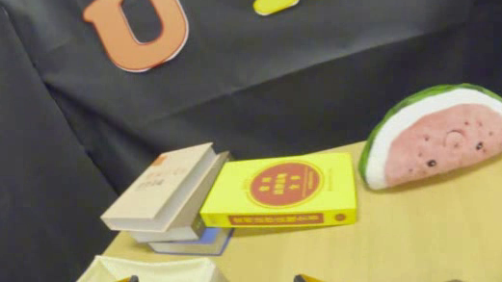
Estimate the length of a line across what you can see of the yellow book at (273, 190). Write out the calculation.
Real size: about 26.3 cm
Opposite edges: (210, 193), (356, 188)
Apparent size = sqrt((356 - 210)^2 + (193 - 188)^2) = 146 px
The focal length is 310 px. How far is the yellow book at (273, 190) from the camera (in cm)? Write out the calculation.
Distance = focal length * real size / apparent size = 310 * 26.3 / 146 = 55.8 cm
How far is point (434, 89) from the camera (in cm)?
45.2
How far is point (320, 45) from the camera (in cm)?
70.1
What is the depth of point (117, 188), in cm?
108.5
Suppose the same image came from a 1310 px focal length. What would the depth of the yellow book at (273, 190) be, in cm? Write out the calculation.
Distance = focal length * real size / apparent size = 1310 * 26.3 / 146 = 236.0 cm
